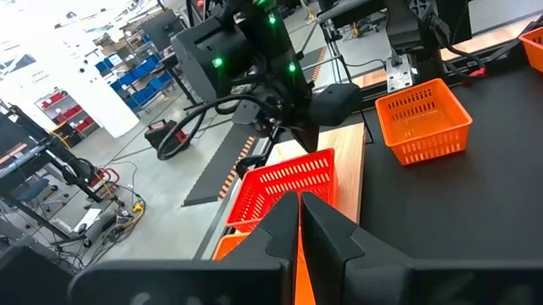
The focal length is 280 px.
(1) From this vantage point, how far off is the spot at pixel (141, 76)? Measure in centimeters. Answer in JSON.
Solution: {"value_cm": 505.1}
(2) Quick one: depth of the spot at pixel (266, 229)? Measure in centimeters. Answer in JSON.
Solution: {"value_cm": 7.2}
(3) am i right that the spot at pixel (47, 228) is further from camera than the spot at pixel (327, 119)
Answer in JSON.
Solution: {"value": true}
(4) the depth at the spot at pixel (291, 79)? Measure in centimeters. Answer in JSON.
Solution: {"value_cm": 33.3}
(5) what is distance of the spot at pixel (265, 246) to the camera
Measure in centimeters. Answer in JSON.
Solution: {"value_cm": 6.3}
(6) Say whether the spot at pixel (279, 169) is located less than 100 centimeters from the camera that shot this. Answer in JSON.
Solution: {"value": true}
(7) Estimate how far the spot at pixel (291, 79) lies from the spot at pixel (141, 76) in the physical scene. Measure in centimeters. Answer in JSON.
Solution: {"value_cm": 549.8}
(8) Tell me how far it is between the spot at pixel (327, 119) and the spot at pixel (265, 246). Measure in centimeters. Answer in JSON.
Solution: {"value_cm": 25.5}
